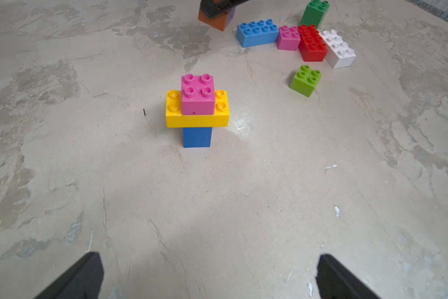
Question: So how far away from us is the table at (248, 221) in this picture (inches)?
Answer: 8.7

Question: Find the true width of the pink brick at (197, 94). Answer in inches.
Answer: 1.2

Question: Which has the larger distance to the camera, the pink brick at (197, 94) or the light green brick at (305, 79)?
Answer: light green brick

